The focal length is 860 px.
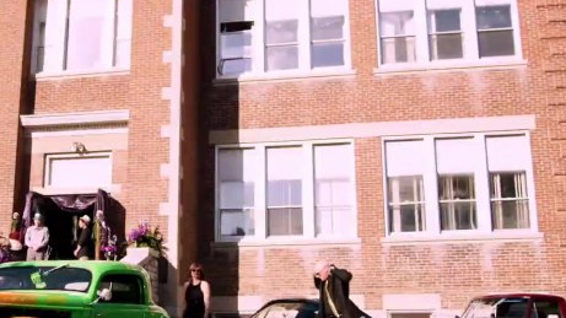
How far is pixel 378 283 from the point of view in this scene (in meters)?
19.2

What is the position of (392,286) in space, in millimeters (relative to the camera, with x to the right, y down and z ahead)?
(2349, 2768, 19155)

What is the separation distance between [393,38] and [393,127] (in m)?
2.22

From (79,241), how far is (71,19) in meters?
5.67

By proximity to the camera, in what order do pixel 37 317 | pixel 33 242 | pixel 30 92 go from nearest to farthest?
pixel 37 317 → pixel 33 242 → pixel 30 92

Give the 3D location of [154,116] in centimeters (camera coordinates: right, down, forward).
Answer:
(-280, -93, 1851)

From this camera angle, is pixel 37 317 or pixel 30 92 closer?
pixel 37 317

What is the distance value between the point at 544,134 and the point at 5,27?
40.9ft

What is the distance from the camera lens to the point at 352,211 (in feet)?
64.8

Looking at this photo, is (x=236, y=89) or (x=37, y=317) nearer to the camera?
(x=37, y=317)

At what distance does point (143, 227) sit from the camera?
1744 centimetres

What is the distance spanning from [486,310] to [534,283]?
417cm

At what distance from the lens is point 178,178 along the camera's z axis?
59.5ft

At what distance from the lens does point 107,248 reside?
56.4 feet

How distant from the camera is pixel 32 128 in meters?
19.2

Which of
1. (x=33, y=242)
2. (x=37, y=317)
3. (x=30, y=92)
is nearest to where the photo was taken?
(x=37, y=317)

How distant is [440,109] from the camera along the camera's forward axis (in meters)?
20.0

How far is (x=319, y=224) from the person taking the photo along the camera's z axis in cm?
1982

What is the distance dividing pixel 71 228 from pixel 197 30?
5.66 m

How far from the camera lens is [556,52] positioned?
787 inches

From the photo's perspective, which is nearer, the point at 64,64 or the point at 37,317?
the point at 37,317

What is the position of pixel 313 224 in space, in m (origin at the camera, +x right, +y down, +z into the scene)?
(0.68, 1.47, 19.72)

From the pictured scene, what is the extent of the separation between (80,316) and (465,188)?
1224cm
